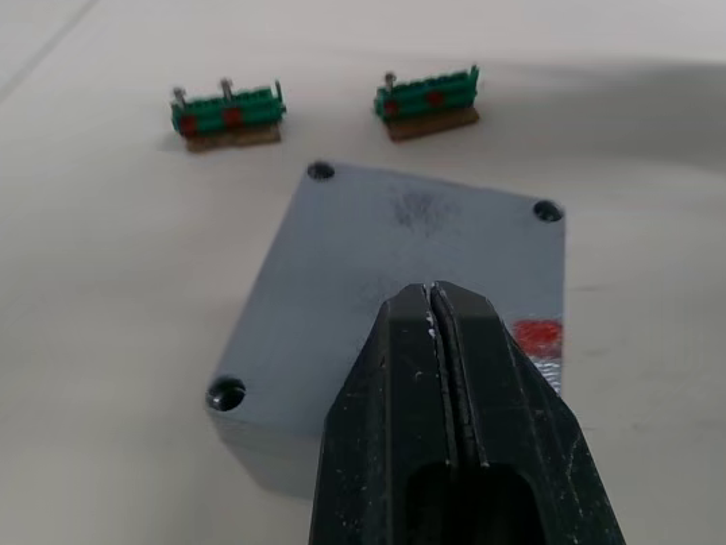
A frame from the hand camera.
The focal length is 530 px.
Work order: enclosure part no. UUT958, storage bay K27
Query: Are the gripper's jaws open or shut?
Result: The gripper's jaws are shut.
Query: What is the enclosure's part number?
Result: The part number is UUT958.
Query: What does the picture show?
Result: A dark gripper is held over a grey box with holes at its corners and a red mark, with two small green parts resting on a pale surface behind it.
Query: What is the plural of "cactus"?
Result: Cacti or cactuses
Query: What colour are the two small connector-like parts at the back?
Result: They are mostly green.
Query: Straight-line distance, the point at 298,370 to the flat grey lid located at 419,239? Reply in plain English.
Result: Just about 4.4 cm.
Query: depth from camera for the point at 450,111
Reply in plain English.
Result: Close to 23.7 cm.
